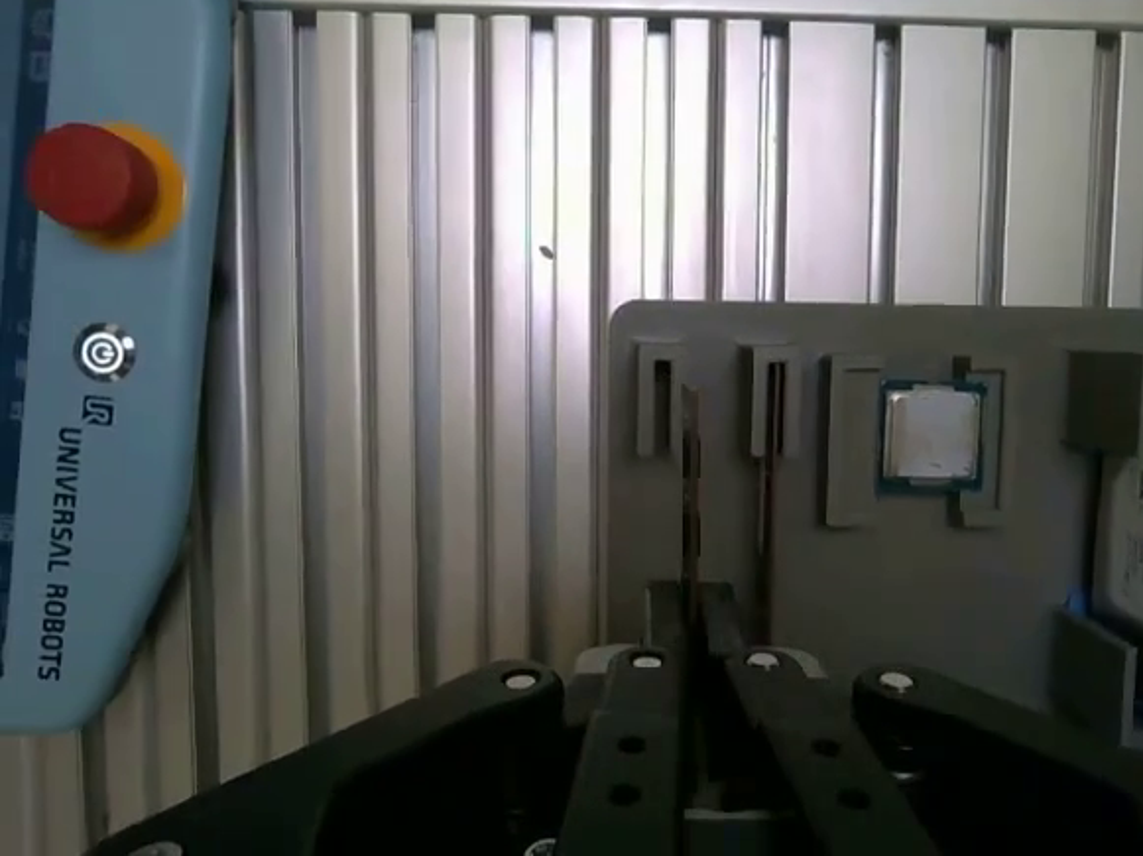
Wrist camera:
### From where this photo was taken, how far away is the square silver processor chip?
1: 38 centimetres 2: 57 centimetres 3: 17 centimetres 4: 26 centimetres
4: 26 centimetres

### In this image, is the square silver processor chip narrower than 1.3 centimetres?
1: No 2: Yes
1: No

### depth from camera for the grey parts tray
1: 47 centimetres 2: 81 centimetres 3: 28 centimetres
3: 28 centimetres

